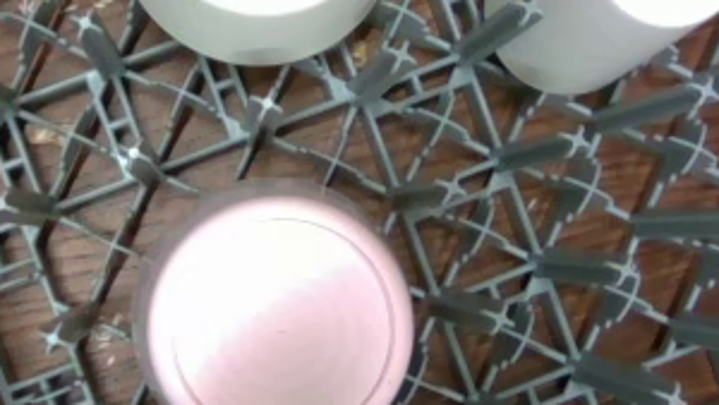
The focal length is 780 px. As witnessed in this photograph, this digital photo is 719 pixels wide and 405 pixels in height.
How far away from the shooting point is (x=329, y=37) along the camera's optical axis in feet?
1.056

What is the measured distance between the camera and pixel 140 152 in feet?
1.124

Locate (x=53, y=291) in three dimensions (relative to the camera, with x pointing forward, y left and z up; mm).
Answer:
(345, 143, -41)

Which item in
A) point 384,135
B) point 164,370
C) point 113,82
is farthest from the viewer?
point 384,135

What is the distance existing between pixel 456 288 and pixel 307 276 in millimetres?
115

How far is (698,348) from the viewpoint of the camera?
407 mm

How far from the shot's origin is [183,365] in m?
0.273

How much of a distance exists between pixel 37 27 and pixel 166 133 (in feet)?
0.251

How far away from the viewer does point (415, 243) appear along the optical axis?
0.373 m

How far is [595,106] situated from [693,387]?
0.147 metres

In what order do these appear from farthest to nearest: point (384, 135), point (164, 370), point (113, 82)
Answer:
point (384, 135) → point (113, 82) → point (164, 370)

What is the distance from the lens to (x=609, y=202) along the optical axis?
39.5 cm

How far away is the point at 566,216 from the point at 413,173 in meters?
0.073

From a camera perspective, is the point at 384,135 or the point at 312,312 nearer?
the point at 312,312

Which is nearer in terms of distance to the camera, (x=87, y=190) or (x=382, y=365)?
(x=382, y=365)

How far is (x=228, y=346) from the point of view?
0.276 m

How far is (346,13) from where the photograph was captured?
314 millimetres

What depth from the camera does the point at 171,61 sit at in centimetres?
36.3

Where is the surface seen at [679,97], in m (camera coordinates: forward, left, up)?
(0.352, -0.131, 0.043)

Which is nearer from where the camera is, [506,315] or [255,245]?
[255,245]

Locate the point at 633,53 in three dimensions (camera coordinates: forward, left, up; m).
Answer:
(0.312, -0.100, 0.055)

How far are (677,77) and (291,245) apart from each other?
0.225 metres

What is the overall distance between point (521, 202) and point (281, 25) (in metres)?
0.151
